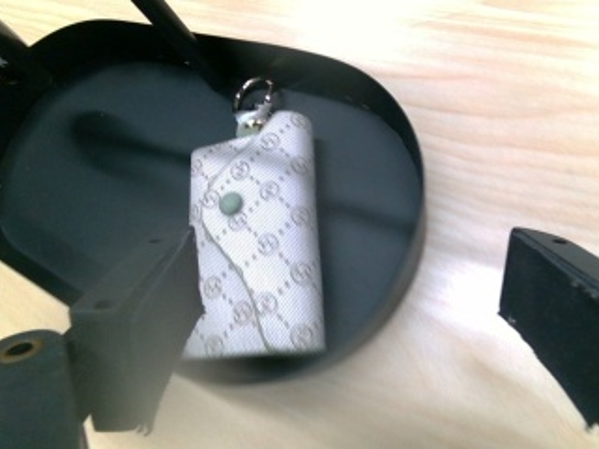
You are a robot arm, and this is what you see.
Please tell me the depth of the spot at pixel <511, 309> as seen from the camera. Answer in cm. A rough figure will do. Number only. 9
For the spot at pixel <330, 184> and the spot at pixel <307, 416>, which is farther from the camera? spot at pixel <330, 184>
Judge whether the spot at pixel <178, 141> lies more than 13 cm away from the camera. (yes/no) Yes.
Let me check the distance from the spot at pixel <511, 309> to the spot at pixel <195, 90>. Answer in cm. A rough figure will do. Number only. 22
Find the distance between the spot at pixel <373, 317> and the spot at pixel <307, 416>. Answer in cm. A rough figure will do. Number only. 5
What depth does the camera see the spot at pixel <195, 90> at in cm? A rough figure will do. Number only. 25
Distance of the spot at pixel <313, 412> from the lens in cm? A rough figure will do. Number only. 16
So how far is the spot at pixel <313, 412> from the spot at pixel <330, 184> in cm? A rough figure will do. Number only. 10
